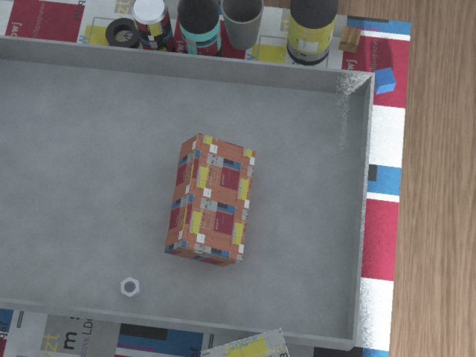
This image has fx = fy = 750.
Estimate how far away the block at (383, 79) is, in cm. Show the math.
Actual size ≈ 3.6 cm
Endpoints: (381, 69), (386, 91)
Apparent size = √((386 - 381)² + (91 - 69)²) = 23 px
Depth = focal length × actual size / apparent size = 750 × 3.6 / 23 = 117.4 cm
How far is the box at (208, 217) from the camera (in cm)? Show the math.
Actual size ≈ 17.5 cm
Endpoints: (202, 261), (221, 140)
Apparent size = √((221 - 202)² + (261 - 140)²) = 122 px
Depth = focal length × actual size / apparent size = 750 × 17.5 / 122 = 107.6 cm
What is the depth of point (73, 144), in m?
1.163
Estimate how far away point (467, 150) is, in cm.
182.6
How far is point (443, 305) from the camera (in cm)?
170.3
